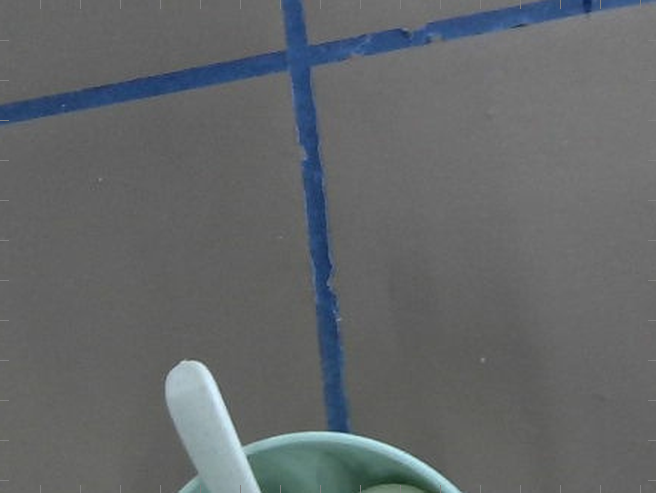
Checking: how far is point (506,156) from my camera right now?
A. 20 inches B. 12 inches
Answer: B
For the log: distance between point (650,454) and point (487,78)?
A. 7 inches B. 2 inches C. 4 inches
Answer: A
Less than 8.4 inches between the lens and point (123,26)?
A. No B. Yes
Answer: A
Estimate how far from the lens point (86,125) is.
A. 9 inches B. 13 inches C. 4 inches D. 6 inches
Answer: B
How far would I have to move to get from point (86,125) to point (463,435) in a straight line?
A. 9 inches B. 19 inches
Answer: A
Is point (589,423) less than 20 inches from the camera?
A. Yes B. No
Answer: A
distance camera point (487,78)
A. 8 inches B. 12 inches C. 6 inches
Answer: B
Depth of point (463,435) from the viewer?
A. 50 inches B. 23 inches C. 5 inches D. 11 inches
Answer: D
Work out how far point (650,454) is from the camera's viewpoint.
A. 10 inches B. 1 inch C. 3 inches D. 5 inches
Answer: A
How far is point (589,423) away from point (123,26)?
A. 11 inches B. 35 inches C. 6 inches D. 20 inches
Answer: A
